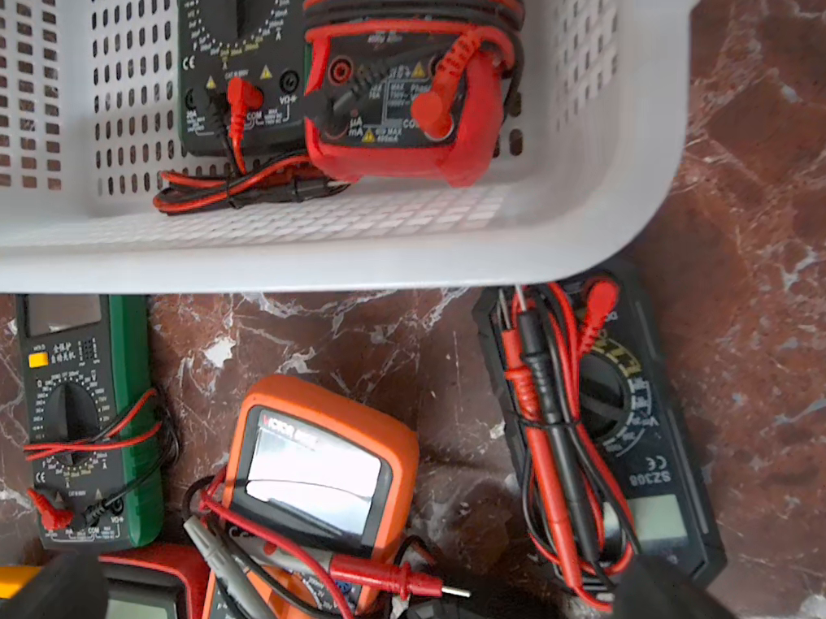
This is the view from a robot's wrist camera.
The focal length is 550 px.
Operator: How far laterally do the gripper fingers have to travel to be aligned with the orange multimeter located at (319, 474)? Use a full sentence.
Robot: Seen from the wrist camera, the orange multimeter located at (319, 474) is offset from the fingertips by 1.7 centimetres to the left.
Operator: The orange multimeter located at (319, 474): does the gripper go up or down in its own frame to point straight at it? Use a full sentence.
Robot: In the gripper's own frame, pointing straight at the orange multimeter located at (319, 474) requires the gripper to move down.
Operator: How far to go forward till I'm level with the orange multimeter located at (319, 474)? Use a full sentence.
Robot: The forward distance from the fingertips along the gripper's pointing direction to the orange multimeter located at (319, 474) is 10.8 centimetres.
